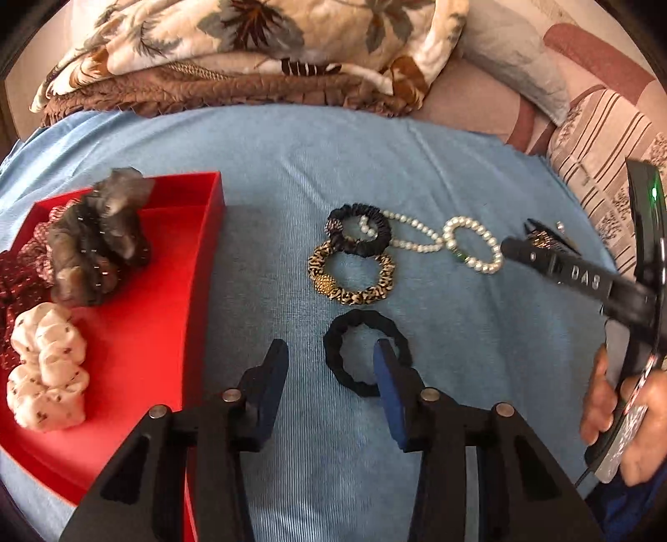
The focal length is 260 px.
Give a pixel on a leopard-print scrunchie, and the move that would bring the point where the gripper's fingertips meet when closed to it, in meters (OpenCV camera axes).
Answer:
(352,274), offset (0.015, -0.039, 0.051)

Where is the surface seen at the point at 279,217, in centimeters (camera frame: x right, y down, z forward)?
(-4.1, -4.9, 19.5)

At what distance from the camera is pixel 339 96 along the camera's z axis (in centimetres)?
31.9

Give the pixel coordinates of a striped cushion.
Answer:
(604,137)

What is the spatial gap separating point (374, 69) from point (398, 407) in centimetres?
43.4

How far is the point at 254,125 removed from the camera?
0.866 feet

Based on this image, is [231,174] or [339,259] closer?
[339,259]

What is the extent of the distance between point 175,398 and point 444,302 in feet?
0.64

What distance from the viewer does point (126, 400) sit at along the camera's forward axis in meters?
0.10

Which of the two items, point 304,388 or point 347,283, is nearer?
point 304,388

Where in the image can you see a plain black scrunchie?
[367,352]

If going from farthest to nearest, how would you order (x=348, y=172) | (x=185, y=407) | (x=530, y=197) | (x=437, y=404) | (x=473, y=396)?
(x=530, y=197)
(x=348, y=172)
(x=473, y=396)
(x=185, y=407)
(x=437, y=404)

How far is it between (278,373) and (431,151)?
0.33 m

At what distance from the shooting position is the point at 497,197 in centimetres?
27.6

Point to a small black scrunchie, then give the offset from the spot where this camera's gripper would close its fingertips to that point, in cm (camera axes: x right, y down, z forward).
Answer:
(358, 229), offset (2.2, -7.5, 7.0)

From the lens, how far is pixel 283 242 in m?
0.18

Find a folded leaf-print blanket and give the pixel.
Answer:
[250, 45]

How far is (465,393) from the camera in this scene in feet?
0.49

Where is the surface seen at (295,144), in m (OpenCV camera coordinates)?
(-0.039, -0.147, 0.249)

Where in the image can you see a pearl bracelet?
[473, 245]

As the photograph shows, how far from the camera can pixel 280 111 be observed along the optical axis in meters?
0.29

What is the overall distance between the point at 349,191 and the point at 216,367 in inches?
7.08

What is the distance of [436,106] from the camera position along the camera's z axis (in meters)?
0.36
